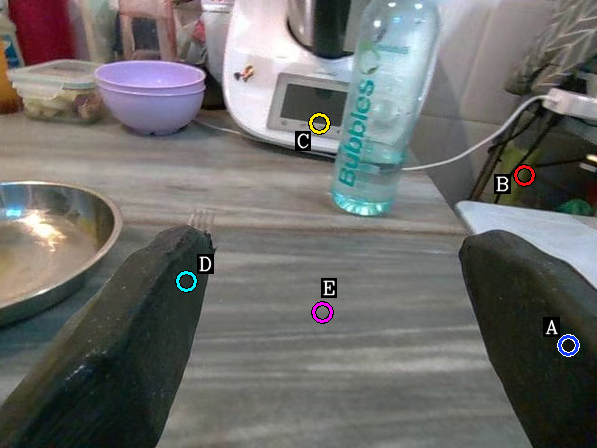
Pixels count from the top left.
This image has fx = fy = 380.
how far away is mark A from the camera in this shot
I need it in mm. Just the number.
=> 62
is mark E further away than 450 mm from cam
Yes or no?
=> No.
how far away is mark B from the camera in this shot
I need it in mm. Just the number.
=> 688
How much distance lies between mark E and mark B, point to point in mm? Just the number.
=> 605
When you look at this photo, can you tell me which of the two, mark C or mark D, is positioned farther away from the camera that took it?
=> mark C
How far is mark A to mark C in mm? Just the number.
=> 465
